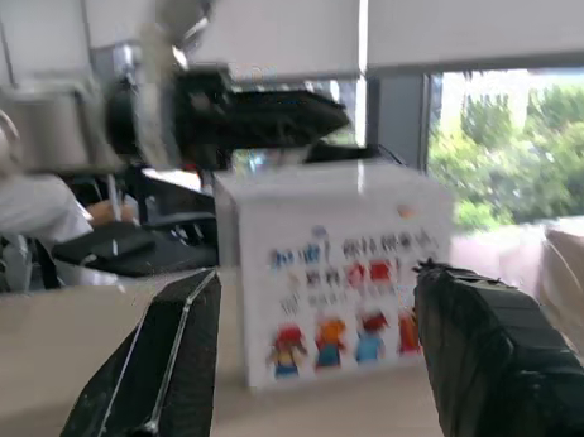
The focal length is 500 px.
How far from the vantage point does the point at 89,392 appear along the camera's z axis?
0.216ft

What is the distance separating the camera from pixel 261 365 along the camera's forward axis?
1.131ft

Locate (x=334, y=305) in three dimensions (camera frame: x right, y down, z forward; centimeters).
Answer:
(2.8, 6.0, 34.5)

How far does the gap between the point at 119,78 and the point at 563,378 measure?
1.066 feet

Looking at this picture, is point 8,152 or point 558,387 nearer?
point 558,387

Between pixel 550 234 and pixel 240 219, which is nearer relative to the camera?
pixel 240 219

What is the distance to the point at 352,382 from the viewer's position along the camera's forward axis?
0.365 metres

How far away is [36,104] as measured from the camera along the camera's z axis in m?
0.314

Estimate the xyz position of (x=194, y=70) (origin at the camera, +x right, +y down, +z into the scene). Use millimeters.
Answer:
(-62, -92, 316)

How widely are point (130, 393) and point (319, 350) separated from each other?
0.296m

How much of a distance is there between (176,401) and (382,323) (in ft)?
0.991

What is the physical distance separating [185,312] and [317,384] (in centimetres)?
30.0

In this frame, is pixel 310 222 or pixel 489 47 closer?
pixel 310 222

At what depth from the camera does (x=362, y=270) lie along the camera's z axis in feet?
1.134

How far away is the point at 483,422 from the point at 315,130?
0.270m

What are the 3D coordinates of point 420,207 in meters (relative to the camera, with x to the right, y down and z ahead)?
(0.087, -0.007, 0.351)

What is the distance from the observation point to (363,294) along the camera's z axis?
0.348 m

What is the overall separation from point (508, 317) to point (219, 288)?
0.184 ft

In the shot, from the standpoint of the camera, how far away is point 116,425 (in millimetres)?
59

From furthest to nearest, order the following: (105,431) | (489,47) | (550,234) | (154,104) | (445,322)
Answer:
(489,47) → (550,234) → (154,104) → (445,322) → (105,431)

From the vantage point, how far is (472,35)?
0.886 meters

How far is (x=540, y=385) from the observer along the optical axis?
62 mm

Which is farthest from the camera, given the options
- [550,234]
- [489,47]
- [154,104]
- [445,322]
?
[489,47]
